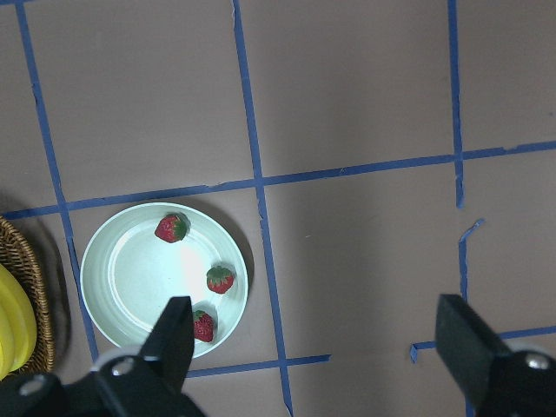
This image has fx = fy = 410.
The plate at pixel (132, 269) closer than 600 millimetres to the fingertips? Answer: Yes.
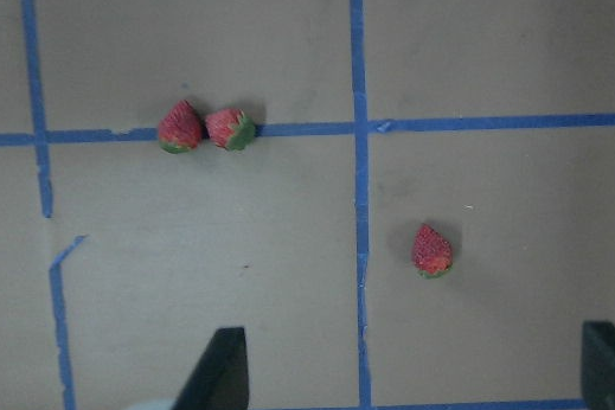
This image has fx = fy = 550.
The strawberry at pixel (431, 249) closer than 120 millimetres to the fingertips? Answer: No.
